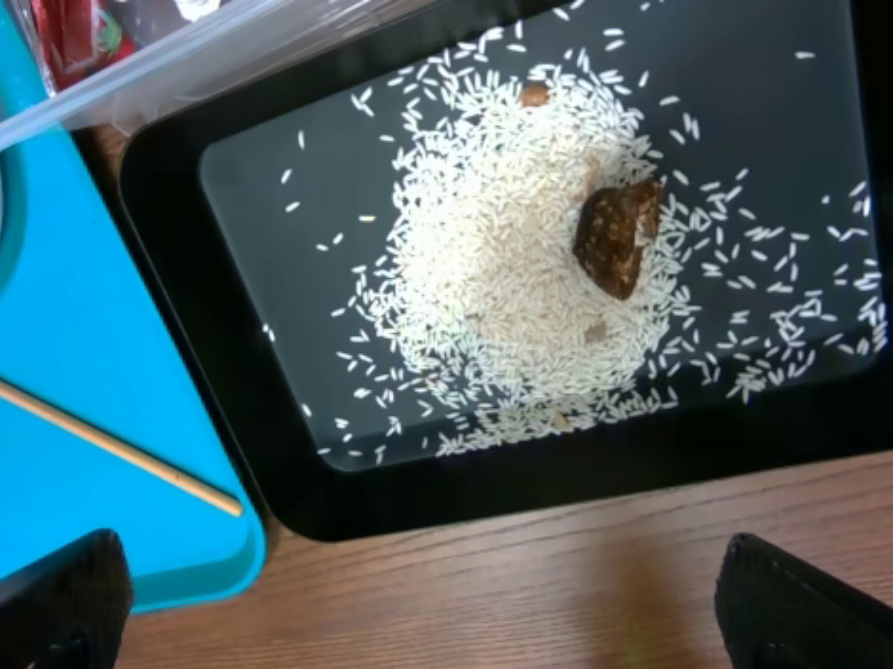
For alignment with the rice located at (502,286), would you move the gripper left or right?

Right

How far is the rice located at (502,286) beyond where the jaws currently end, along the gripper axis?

About 16.9cm

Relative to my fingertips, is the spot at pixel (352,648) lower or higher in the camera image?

Lower

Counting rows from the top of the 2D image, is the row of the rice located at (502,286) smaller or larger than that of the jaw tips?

Smaller

